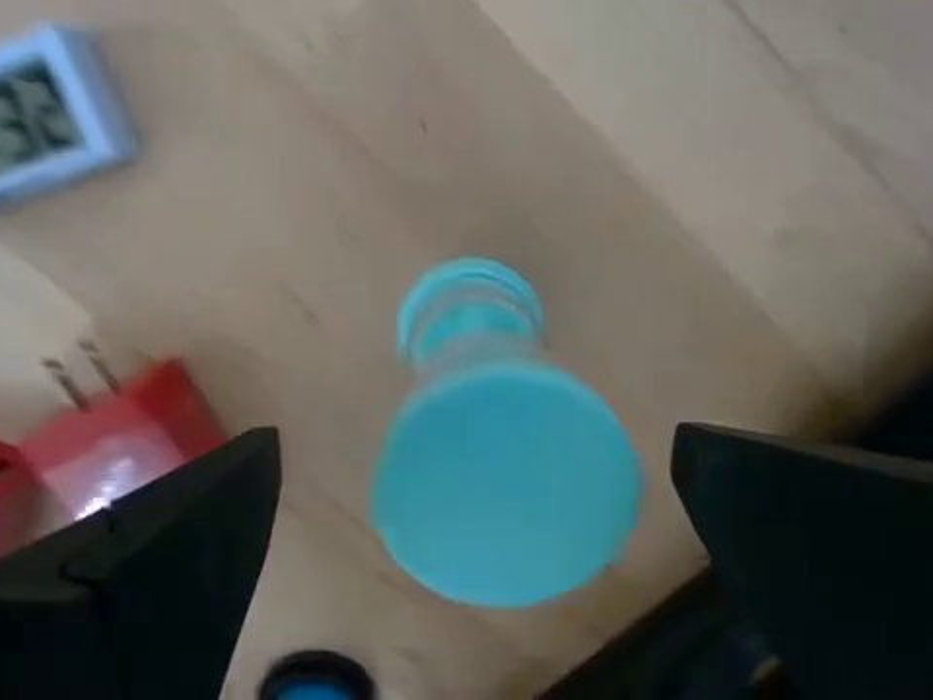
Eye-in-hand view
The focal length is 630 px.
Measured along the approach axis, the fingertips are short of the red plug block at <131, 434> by 6.2 cm.
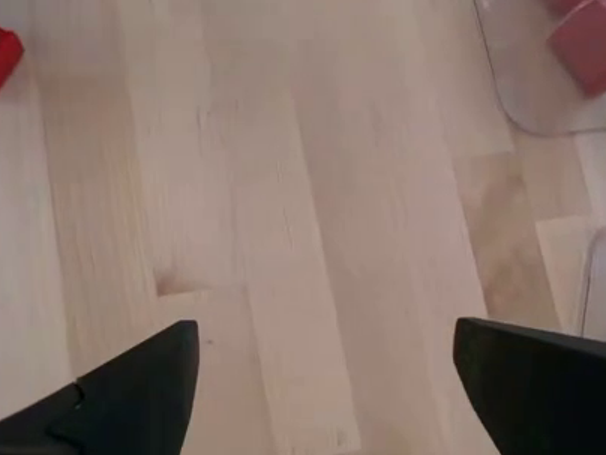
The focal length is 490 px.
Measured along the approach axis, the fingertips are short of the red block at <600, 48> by 24.1 cm.
